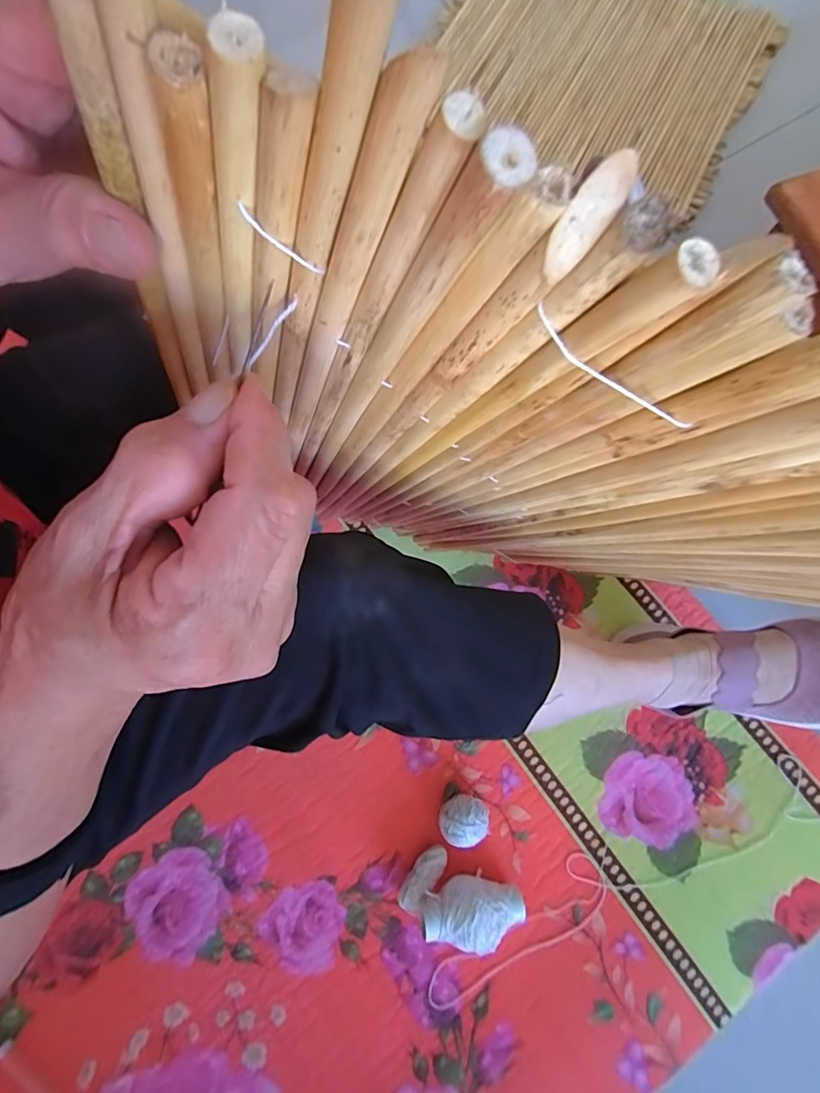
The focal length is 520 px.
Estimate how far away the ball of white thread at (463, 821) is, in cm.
55.7
